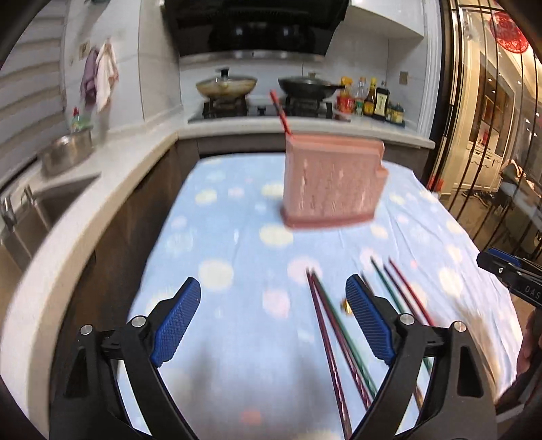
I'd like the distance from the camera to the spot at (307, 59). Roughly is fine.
About 40 in
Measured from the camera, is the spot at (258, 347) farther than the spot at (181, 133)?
No
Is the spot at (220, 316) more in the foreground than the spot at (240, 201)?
Yes
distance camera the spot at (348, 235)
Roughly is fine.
About 14 in
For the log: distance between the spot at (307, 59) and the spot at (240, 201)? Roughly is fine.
About 46 in
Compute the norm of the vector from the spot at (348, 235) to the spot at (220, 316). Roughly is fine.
About 10 in
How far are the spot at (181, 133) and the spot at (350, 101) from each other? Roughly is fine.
About 40 in
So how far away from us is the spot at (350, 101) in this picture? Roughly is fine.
About 43 in
